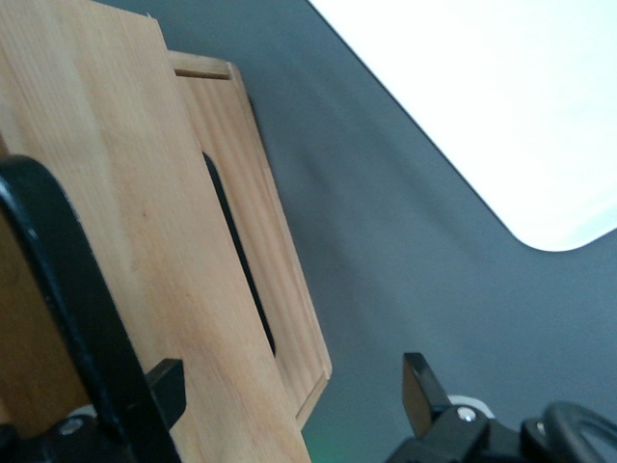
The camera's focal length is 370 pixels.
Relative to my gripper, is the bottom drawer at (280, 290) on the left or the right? Left, I think.
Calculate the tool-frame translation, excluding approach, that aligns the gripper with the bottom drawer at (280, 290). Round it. The gripper should go 2 centimeters to the left and 3 centimeters down.
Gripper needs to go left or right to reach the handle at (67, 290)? Should be left.
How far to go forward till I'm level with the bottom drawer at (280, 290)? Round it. Estimated 19 centimeters.
